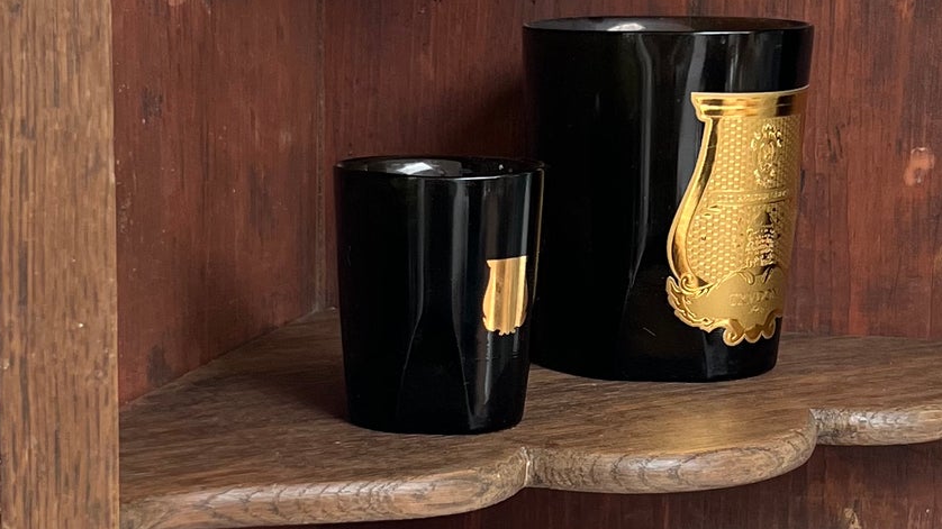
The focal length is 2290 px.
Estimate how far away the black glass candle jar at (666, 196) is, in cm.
83.5
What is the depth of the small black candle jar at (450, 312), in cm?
74.4
